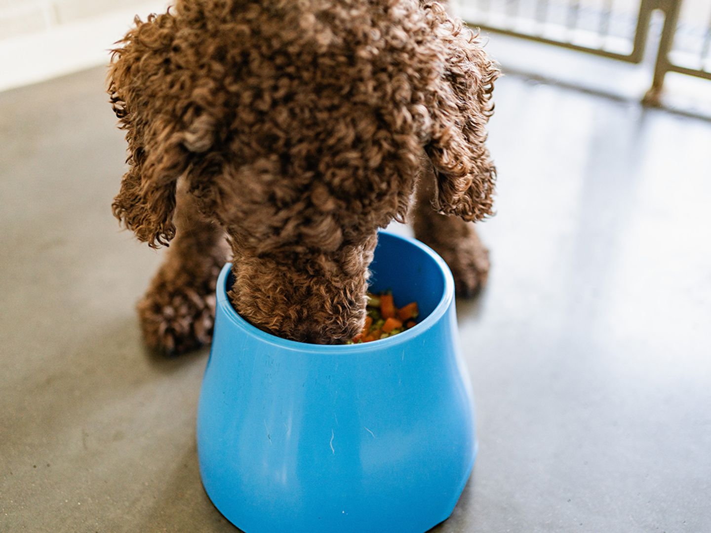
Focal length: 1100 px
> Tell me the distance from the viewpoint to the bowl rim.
Close to 0.762 meters.
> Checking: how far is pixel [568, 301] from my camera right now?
Approximately 1.095 meters.
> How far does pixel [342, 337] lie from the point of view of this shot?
The depth is 0.785 meters.
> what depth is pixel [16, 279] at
I'd estimate 1.127 meters.
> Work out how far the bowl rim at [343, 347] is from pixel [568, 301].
0.399 meters
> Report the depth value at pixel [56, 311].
Somewhere near 1.081 meters.
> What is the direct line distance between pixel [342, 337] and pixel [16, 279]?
Best guess: 0.482 meters.
